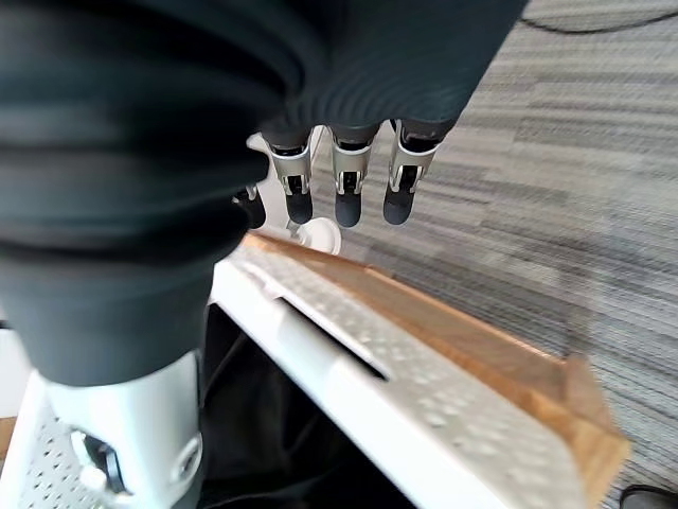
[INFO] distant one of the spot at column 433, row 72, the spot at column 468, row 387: spot at column 468, row 387
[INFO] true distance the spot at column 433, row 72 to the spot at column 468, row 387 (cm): 7.9
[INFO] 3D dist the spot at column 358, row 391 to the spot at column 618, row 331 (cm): 56.8
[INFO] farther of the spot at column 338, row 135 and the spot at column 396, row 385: spot at column 338, row 135
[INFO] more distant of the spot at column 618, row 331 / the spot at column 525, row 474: spot at column 618, row 331
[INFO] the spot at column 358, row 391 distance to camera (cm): 6.5
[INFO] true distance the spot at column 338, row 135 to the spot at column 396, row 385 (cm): 10.4
